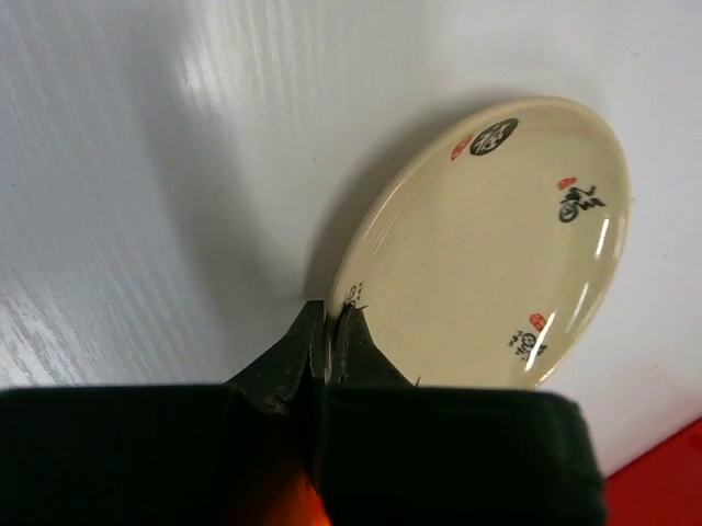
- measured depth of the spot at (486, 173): 15 centimeters
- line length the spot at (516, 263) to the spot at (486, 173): 5 centimeters
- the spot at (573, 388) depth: 27 centimeters
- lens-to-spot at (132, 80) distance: 10 centimeters
